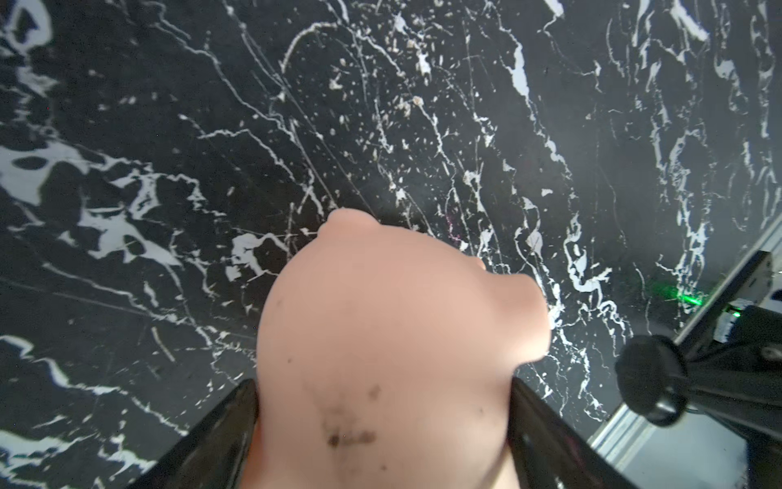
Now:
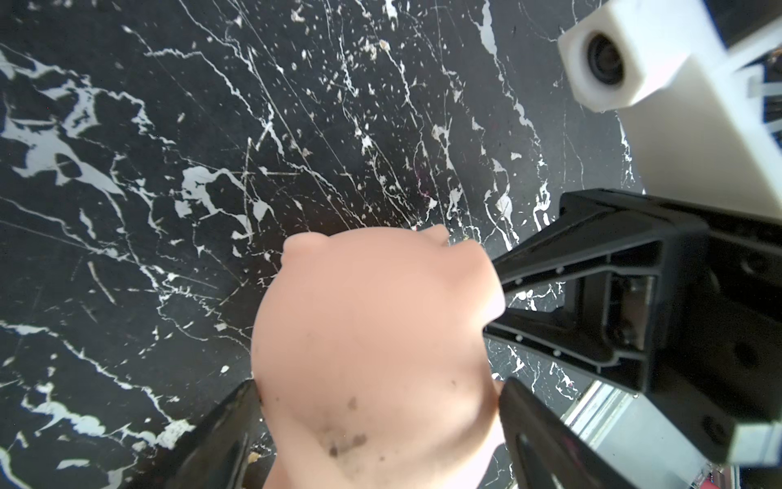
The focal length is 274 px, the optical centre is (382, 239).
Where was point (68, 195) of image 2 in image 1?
[134, 271]
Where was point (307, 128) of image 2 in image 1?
[345, 187]
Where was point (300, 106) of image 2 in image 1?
[338, 168]
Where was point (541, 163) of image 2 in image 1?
[573, 196]
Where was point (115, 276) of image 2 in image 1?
[175, 338]
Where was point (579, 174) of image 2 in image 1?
[611, 203]
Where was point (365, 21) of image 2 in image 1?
[400, 80]
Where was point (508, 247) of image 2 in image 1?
[538, 280]
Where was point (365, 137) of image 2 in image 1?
[399, 190]
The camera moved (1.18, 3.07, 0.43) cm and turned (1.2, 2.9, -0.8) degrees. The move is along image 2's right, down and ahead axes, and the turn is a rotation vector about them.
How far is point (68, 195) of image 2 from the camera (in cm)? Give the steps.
Same point in image 1: (134, 271)
Lens distortion: small
With the camera's turn undone = (134, 271) rotated by (-1.2, -2.9, 0.8) degrees = (106, 275)
Shift in y = 275 - 195 = 80 px
Pixels from centre = 275 - 239 = 36 px
Depth = (focal length × move down - pixels from centre × move ahead) / shift = (274 × 3.07 - 36 × 0.43) / 80 = (841.18 - 15.48) / 80 = 825.7 / 80 = 10.3 cm
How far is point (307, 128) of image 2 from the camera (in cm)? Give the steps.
Same point in image 1: (345, 187)
Lens distortion: small
With the camera's turn undone = (345, 187) rotated by (-1.2, -2.9, 0.8) degrees = (332, 192)
Shift in y = 192 - 128 = 64 px
Pixels from centre = 192 - 239 = -47 px
Depth = (focal length × move down - pixels from centre × move ahead) / shift = (274 × 3.07 - (-47) × 0.43) / 64 = (841.18 - (-20.21)) / 64 = 861.39 / 64 = 13.5 cm
